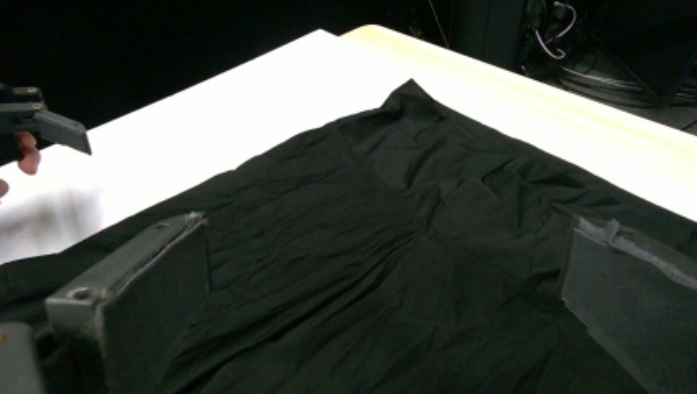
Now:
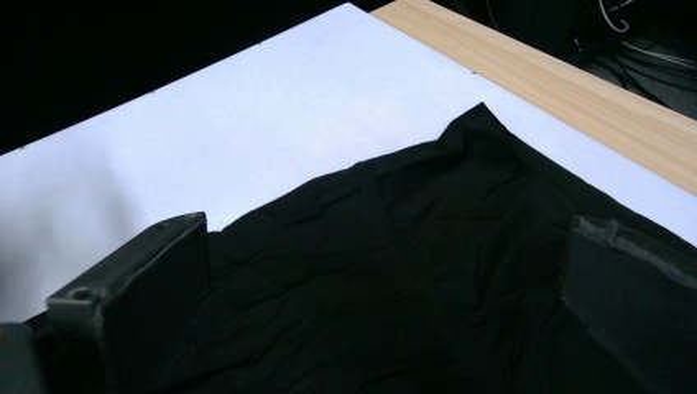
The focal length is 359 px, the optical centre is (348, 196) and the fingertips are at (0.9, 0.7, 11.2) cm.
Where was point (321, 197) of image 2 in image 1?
[304, 140]
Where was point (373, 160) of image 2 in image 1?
[338, 119]
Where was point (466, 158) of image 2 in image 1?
[402, 114]
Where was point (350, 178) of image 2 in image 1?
[323, 129]
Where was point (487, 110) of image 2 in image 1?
[415, 83]
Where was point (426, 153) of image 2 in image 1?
[374, 111]
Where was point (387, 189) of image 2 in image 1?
[348, 134]
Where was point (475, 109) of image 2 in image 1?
[407, 83]
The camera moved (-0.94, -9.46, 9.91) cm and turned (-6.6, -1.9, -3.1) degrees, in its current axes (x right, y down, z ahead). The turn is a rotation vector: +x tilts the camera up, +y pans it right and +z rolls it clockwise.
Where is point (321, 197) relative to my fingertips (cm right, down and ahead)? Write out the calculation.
In image 1: (304, 140)
Lens distortion: small
Without the rotation = (304, 140) rotated by (6.6, 1.9, 3.1) degrees = (319, 95)
Shift in y = 95 - 197 = -102 px
Pixels from centre = 95 - 196 = -101 px
Depth = (focal length · move down - pixels from centre · move ahead) / shift = (359 · (-9.46) - (-101) · 9.91) / (-102) = (-3396.14 - (-1000.91)) / (-102) = -2395.23 / (-102) = 23.5 cm
Right of the camera = (x - centre x) · depth / focal length = (321 - 348) · 23.5 / 359 = -1.8 cm
Down from the camera = (y - centre y) · depth / focal length = (197 - 196) · 23.5 / 359 = 0.1 cm
From the fingertips = (right, down, depth) - fingertips = (-1.8, 0.1, 23.5) - (0.9, 0.7, 11.2) = (-2.7, -0.6, 12.3) cm
If I closed now, would that point be between the fingertips? no
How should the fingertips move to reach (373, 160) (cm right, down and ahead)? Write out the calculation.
In image 1: (338, 119)
Lens distortion: small
Without the rotation = (338, 119) rotated by (6.6, 1.9, 3.1) degrees = (355, 74)
Shift in y = 74 - 160 = -86 px
Pixels from centre = 74 - 196 = -122 px
Depth = (focal length · move down - pixels from centre · move ahead) / shift = (359 · (-9.46) - (-122) · 9.91) / (-86) = (-3396.14 - (-1209.02)) / (-86) = -2187.12 / (-86) = 25.4 cm
Right of the camera = (x - centre x) · depth / focal length = (373 - 348) · 25.4 / 359 = 1.8 cm
Down from the camera = (y - centre y) · depth / focal length = (160 - 196) · 25.4 / 359 = -2.5 cm
From the fingertips = (right, down, depth) - fingertips = (1.8, -2.5, 25.4) - (0.9, 0.7, 11.2) = (0.9, -3.2, 14.2) cm
If I closed now, would that point be between the fingertips? no
